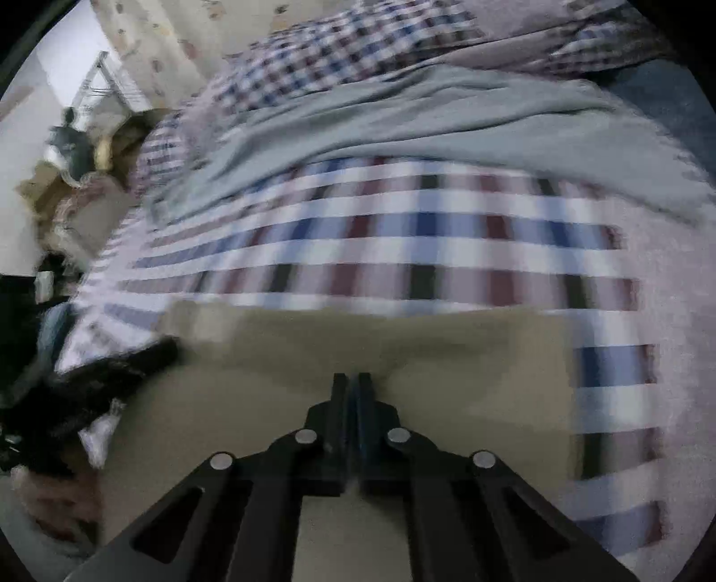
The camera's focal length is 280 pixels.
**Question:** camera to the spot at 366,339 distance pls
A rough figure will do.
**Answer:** 14 centimeters, roughly.

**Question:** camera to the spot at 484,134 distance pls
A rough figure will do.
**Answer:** 21 centimeters, roughly.

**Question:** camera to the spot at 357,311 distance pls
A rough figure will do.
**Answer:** 17 centimeters, roughly.

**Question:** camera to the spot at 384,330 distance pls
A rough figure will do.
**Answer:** 14 centimeters, roughly.

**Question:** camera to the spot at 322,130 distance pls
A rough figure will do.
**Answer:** 32 centimeters, roughly.

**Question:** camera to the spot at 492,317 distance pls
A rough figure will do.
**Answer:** 12 centimeters, roughly.

